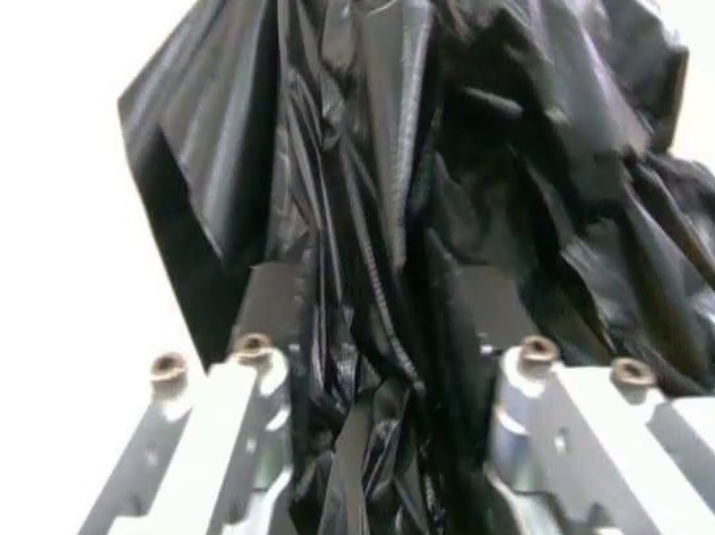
1. Roughly how much farther back than the surface at (x=70, y=158) is the surface at (x=126, y=381)? A rough figure will do. Don't use digits.
Five centimetres.
2. Estimate how far the surface at (x=156, y=11) lies from the surface at (x=126, y=381) in the physical scene. A rough figure will do. Don't use digits.
Eighteen centimetres.
3. How much distance lies between the surface at (x=0, y=8) and the surface at (x=128, y=25), point to point? A rough figure will do. Don't use digits.
Six centimetres.
4. Depth to the surface at (x=128, y=25), please. A rough figure will do. Don't use digits.
Twenty-two centimetres.
5. I want to know how far the surface at (x=42, y=109) is from the camera. A rough figure will do. Don't use digits.
Twenty-two centimetres.
